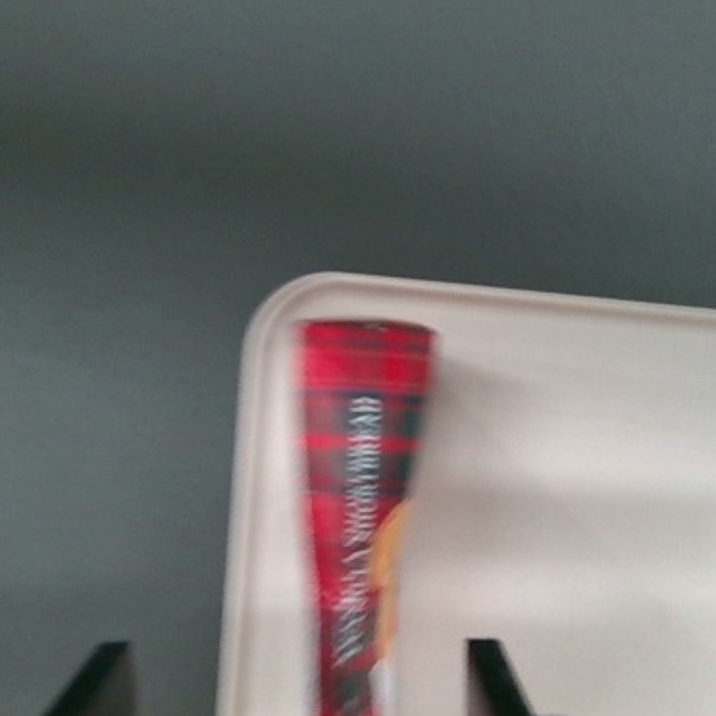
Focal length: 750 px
- Give the up/down error between the gripper's forward axis and the red cookie box located at [362, 509], measured in the wrist camera view. No need to be exact. Spell it out.
- two centimetres up
- distance from camera to the cream-white tray located at [651, 526]? No need to be exact. Spell it out.
- thirty-two centimetres
- how far is the red cookie box located at [362, 509] in front of gripper along the direction its pointing
No need to be exact. Spell it out.
- four centimetres
- The gripper needs to line up with the cream-white tray located at [651, 526]; what side-to-side move does that take? No need to be exact. Spell it out.
- fourteen centimetres right
- Does the red cookie box located at [362, 509] appear on the left or right relative to the tool tip?
- right
